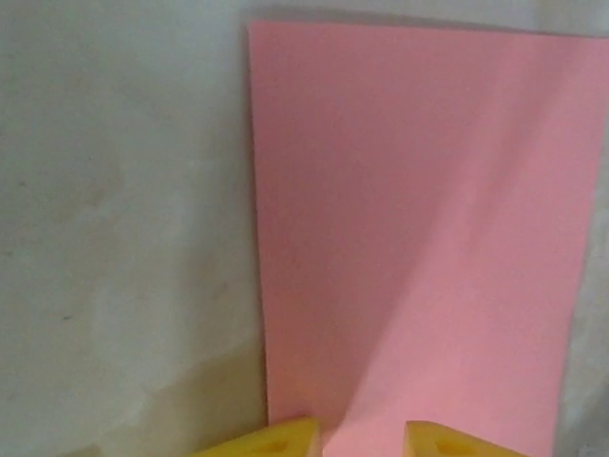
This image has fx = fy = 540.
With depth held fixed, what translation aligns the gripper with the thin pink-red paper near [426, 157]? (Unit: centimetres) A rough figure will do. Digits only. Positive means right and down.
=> (1, -5)
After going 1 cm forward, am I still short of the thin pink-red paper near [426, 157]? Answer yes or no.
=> yes
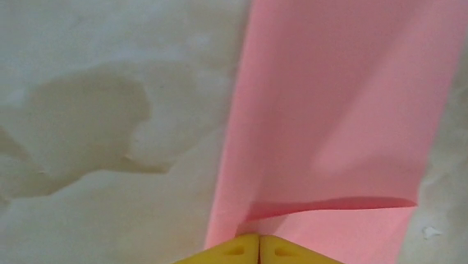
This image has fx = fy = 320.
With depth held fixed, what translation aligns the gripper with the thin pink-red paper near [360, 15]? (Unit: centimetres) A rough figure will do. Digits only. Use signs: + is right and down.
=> (3, -6)
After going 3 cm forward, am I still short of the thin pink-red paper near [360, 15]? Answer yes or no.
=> yes
